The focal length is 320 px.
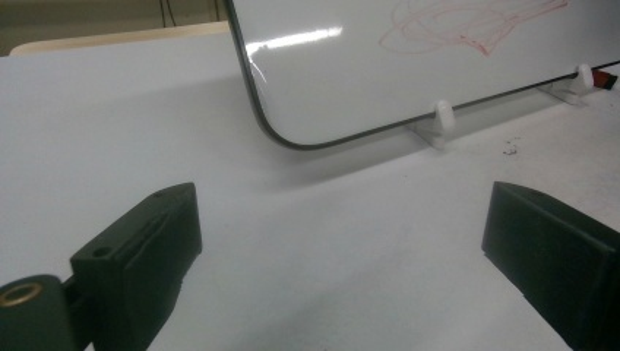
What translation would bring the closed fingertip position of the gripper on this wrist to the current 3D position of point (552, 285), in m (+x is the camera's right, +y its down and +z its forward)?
(0.046, 0.018, -0.041)

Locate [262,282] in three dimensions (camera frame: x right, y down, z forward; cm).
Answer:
(-2.4, 5.4, 16.0)

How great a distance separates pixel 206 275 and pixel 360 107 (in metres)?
0.133

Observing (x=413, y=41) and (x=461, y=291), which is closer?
(x=461, y=291)

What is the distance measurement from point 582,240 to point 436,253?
0.115 m

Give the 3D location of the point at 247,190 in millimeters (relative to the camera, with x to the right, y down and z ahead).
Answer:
(-40, 10, 203)

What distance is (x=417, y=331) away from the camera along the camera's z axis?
146 mm

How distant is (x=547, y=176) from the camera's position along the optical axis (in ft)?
0.738

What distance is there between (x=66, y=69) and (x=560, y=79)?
0.451 m

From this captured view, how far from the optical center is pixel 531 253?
0.078 m

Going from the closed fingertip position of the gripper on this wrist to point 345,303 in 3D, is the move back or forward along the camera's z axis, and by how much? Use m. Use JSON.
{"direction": "forward", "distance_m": 0.041}

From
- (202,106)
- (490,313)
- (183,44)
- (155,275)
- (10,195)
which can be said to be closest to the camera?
(155,275)

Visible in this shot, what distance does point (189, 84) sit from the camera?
289 mm

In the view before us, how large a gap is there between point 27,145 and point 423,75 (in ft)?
0.926

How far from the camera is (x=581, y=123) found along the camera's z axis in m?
0.276

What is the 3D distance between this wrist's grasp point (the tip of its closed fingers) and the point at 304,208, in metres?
0.083

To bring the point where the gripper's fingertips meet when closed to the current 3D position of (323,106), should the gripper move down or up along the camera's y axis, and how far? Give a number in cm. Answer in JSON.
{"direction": "up", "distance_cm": 5.0}

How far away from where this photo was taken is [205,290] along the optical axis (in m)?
0.155

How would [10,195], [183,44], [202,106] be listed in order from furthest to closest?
[183,44], [202,106], [10,195]

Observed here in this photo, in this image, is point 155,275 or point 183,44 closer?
point 155,275

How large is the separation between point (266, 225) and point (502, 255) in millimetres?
125

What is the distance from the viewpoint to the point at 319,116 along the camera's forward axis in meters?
0.192

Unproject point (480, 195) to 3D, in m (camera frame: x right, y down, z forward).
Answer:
(0.112, 0.013, 0.209)

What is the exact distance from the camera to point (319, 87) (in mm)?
192

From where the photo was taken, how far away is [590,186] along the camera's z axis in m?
0.220

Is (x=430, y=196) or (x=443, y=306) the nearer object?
(x=443, y=306)

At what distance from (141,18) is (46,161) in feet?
4.198
